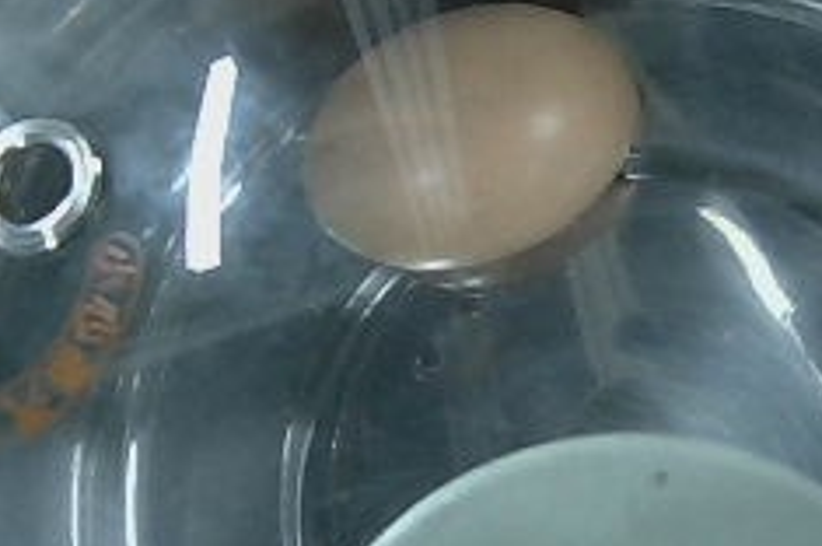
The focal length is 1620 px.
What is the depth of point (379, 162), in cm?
26.2
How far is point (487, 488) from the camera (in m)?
0.171
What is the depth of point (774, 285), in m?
0.285
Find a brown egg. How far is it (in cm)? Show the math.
Pixel: (473, 131)
Opposite edges: (321, 212), (624, 61)
Span in pixels = sqrt((624 - 321)^2 + (212 - 61)^2) = 339 px
Actual span ≈ 5.5 cm
Depth = focal length * actual span / span in pixels = 1620 * 5.5 / 339 = 26.3 cm
